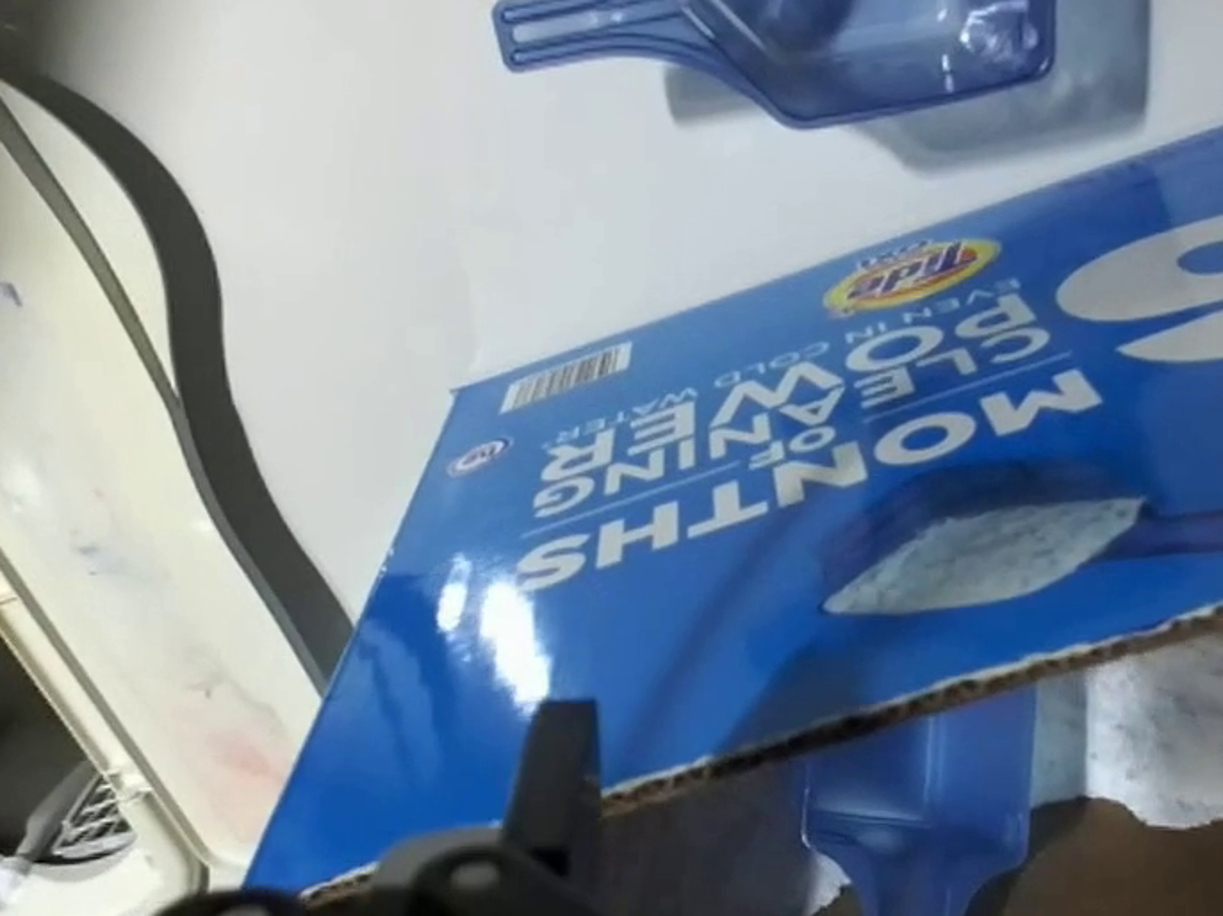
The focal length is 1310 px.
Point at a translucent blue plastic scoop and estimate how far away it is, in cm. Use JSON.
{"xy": [849, 25], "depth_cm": 36.7}
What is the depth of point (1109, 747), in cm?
37.7
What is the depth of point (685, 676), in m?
0.212
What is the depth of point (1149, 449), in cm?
22.2
